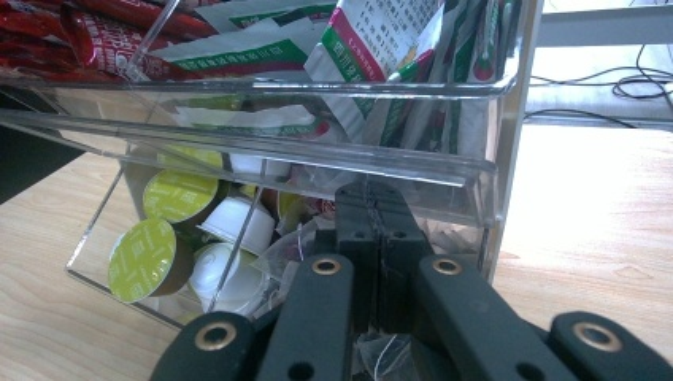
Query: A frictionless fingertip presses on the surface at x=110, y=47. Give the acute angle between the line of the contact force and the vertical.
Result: 61 degrees
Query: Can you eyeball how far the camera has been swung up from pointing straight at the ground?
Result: 52 degrees
